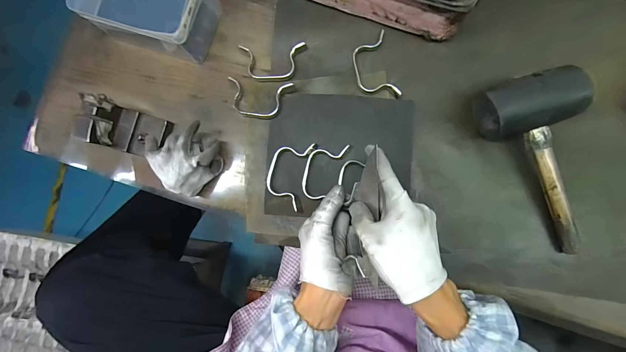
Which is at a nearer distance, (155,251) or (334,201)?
(334,201)

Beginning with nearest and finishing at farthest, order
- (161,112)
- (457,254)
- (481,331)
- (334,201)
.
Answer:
(481,331)
(334,201)
(457,254)
(161,112)

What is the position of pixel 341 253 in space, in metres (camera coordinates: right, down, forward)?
(0.032, 0.085, 0.322)

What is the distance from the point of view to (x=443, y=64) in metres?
0.441

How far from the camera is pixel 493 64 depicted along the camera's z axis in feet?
1.421

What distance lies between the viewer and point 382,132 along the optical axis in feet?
1.364

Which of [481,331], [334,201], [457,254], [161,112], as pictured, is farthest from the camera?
[161,112]

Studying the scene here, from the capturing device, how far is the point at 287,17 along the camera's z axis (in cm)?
45.2

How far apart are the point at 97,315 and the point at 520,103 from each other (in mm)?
612

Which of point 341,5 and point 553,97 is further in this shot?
point 341,5

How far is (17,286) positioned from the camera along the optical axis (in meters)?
0.718

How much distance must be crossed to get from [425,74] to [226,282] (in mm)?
1045

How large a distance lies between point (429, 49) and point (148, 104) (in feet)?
1.448

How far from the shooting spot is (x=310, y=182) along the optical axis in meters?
0.413

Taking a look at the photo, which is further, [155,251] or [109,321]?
[155,251]

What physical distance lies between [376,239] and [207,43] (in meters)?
0.395

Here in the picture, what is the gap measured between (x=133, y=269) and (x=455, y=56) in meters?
0.582

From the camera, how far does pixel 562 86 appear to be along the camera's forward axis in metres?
0.346

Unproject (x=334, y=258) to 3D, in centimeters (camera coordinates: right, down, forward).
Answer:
(2.3, 8.8, 31.5)

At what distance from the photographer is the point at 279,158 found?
426mm

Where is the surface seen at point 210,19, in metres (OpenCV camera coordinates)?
(-0.158, -0.242, 0.457)

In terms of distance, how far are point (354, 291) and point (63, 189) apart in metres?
1.456

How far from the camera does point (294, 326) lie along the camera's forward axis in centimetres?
30.2
